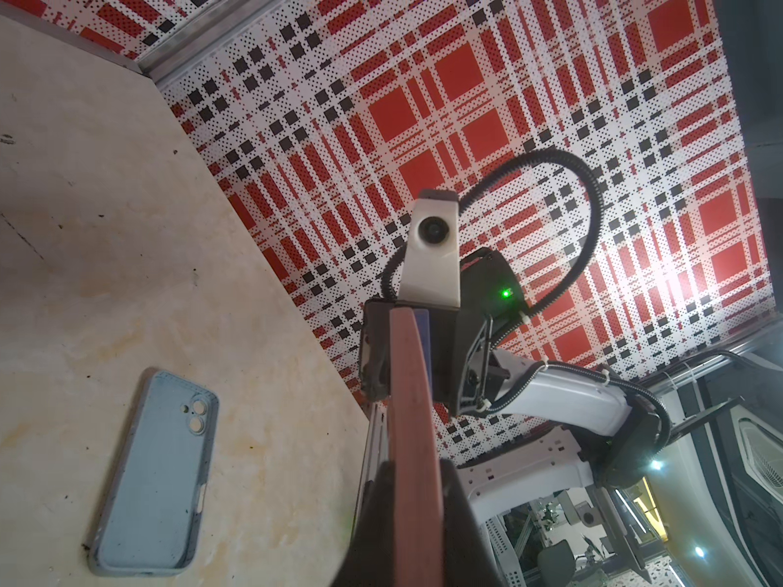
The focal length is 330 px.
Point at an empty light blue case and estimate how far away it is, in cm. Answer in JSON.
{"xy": [157, 473], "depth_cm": 27.7}
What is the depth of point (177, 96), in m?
0.599
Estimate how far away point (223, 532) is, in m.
0.308
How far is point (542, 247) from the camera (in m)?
0.696
